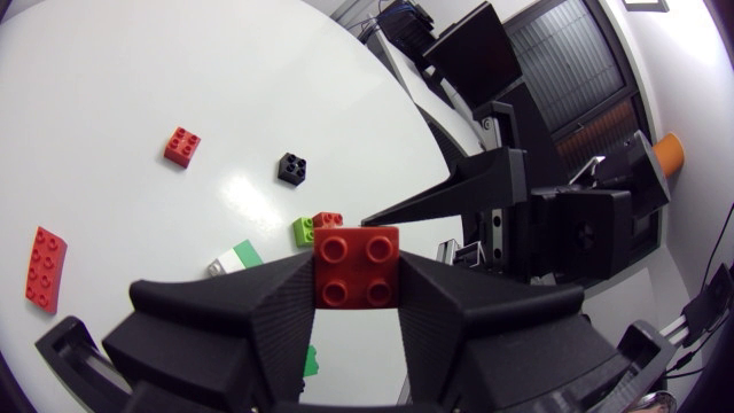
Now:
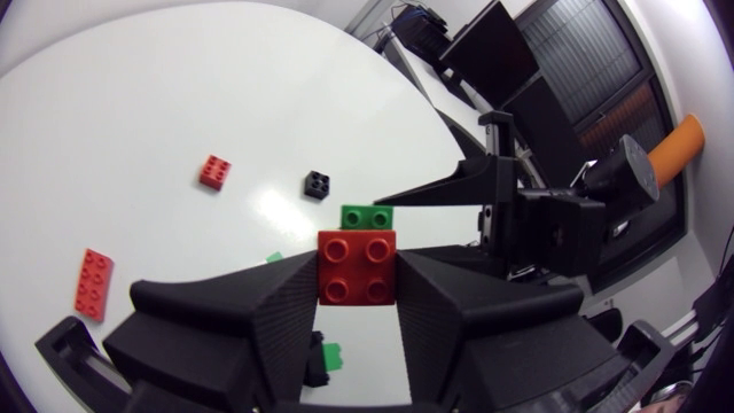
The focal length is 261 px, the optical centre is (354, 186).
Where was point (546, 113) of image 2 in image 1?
[524, 118]
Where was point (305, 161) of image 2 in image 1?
[279, 143]
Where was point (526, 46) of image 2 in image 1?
[512, 51]
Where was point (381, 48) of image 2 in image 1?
[364, 40]
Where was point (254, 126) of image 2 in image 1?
[228, 102]
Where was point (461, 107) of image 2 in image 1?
[440, 105]
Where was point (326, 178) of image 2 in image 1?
[302, 162]
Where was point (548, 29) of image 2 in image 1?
[534, 38]
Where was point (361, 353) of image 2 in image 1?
[336, 356]
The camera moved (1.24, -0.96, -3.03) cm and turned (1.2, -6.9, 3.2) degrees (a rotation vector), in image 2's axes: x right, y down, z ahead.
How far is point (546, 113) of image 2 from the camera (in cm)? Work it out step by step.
Match in image 1: (524, 118)
Lens distortion: too large to triangulate
Depth by eye ≈ 136.6 cm
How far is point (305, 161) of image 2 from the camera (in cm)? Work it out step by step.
Match in image 1: (279, 143)
Lens distortion: small
Without the rotation = (279, 143) rotated by (-1.2, 6.9, -3.2) degrees = (310, 153)
Parallax in y = 153 - 161 = -8 px, too small to triangulate
Depth by eye ≈ 39.8 cm
